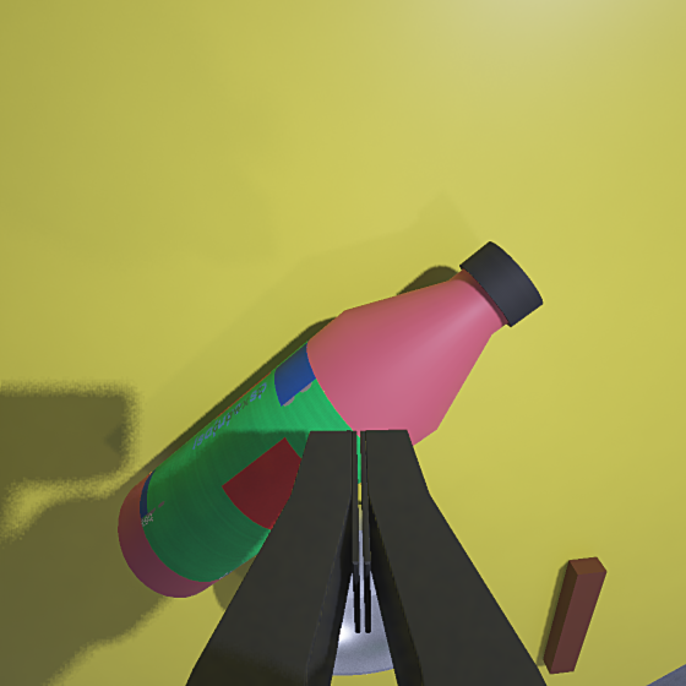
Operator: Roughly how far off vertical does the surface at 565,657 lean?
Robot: Around 90 degrees.
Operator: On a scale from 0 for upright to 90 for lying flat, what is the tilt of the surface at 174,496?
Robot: Around 38 degrees.
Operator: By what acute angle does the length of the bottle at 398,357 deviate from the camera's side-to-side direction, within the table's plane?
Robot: Around 41 degrees.
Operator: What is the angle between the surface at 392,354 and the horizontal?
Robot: Around 42 degrees.
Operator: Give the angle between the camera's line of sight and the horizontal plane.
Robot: Around 64 degrees.
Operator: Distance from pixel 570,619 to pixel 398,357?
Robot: Around 280 mm.
